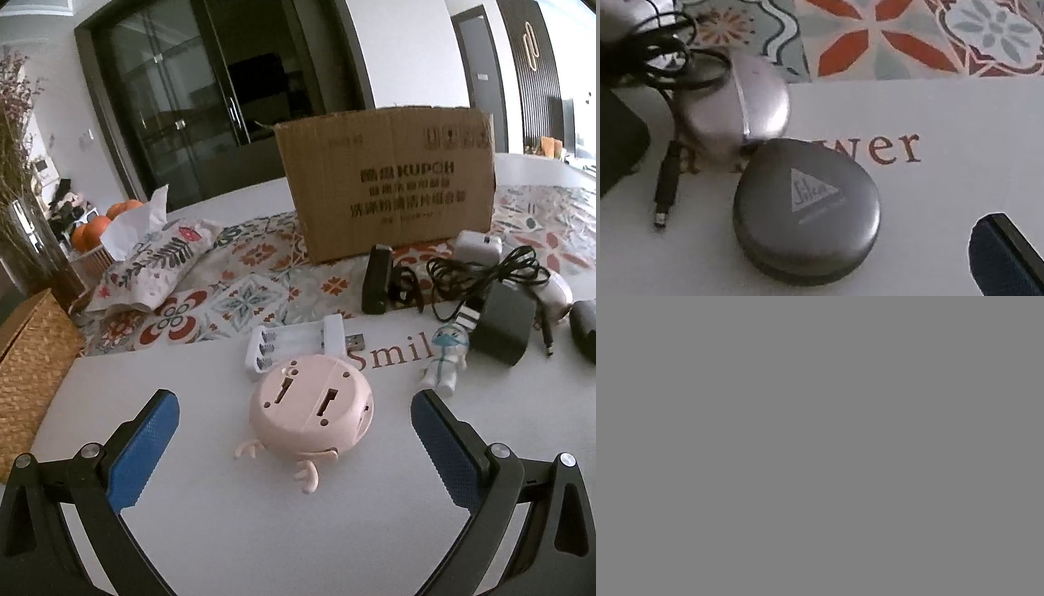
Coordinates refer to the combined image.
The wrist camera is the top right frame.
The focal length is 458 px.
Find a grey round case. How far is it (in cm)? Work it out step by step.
Pixel: (807, 219)
Edge pixels: (736, 188), (875, 241)
Size in the image = sqrt((875 - 736)**2 + (241 - 188)**2) = 149 px
Physical size ~ 5.3 cm
Depth = focal length * physical size / size in the image = 458 * 5.3 / 149 = 16.3 cm
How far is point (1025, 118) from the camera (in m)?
0.223
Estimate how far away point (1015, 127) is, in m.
0.218
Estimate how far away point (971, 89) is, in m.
0.237
